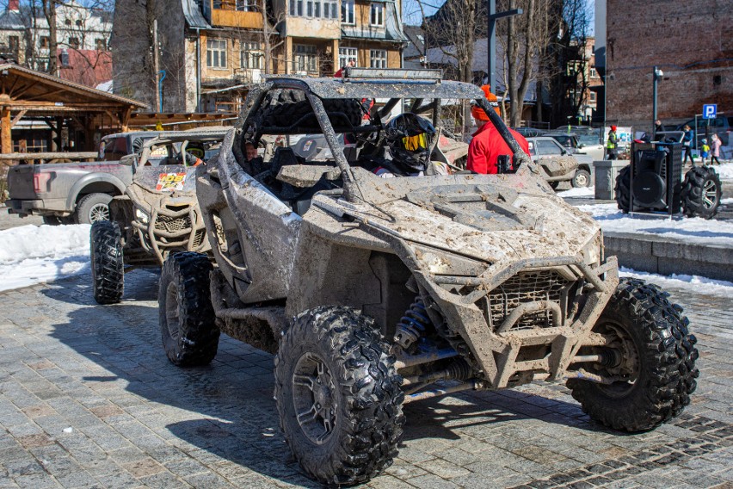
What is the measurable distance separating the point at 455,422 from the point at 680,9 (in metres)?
50.7

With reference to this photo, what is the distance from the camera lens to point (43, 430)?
5.32 metres

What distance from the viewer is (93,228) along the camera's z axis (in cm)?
995

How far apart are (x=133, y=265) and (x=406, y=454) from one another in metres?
6.57

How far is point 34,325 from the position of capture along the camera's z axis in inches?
345

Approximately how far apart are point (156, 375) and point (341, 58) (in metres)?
52.4

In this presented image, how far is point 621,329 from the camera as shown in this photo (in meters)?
4.88

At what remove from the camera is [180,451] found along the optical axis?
4898 mm

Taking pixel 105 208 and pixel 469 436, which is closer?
pixel 469 436

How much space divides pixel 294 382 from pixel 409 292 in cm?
86

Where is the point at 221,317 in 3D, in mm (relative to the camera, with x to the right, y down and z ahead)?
(-1035, 519, 6148)

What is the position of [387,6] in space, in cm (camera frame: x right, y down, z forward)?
(142, -1601, 5797)

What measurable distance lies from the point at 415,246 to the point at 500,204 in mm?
849

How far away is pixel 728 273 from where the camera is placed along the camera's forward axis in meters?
9.86

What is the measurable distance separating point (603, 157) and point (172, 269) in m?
26.7

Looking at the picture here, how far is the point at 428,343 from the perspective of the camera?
4.62m

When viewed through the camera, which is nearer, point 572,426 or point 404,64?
point 572,426

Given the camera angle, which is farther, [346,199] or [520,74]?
[520,74]

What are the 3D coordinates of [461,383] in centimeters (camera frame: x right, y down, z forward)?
(50, 73, 453)

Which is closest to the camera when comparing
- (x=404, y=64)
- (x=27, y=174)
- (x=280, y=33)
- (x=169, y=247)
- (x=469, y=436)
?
(x=469, y=436)

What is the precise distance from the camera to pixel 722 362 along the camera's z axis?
6.69 metres

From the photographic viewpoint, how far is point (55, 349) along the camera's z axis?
7672 millimetres

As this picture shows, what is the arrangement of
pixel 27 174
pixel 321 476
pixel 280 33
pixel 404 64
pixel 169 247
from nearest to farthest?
pixel 321 476, pixel 169 247, pixel 27 174, pixel 280 33, pixel 404 64
